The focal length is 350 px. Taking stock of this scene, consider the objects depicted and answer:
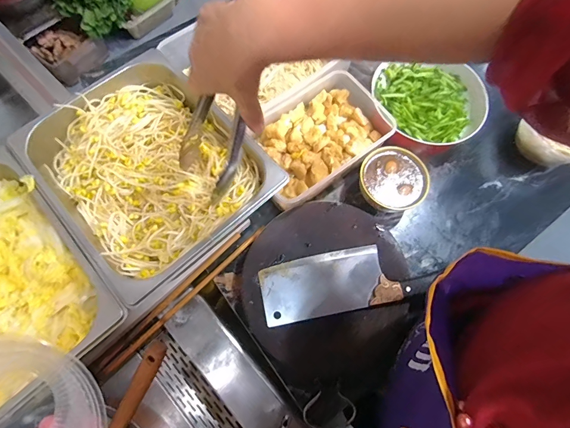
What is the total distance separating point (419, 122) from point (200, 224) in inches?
16.51

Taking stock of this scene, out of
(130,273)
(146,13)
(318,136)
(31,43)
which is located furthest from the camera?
(146,13)

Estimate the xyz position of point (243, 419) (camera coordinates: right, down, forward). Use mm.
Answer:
(-56, 277, 464)

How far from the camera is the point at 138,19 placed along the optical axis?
172.2 centimetres

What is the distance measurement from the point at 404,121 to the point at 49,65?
1623 millimetres

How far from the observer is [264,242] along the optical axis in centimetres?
51.8

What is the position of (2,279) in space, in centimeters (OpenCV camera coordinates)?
(-38.1, 8.9, 45.2)

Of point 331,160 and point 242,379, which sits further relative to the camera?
point 331,160

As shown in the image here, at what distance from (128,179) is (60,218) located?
0.336ft

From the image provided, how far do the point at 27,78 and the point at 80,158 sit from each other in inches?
11.91

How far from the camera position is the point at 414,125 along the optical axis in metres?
0.61

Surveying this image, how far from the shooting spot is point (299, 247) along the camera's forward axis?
52.2cm

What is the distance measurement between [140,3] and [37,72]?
1.33 meters

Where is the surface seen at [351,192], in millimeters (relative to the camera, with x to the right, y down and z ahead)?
(114, -37, 602)

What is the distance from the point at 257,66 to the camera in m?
0.28

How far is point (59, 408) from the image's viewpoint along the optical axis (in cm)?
28.2

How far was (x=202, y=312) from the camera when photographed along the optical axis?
51.1 cm

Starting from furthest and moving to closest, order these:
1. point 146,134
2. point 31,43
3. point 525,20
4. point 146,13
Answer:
point 146,13 → point 31,43 → point 146,134 → point 525,20

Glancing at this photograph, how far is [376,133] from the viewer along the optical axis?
606 millimetres

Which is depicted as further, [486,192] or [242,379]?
[486,192]

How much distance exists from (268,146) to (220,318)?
0.928 ft

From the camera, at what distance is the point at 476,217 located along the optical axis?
0.61 meters

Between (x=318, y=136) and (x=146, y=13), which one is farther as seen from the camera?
(x=146, y=13)
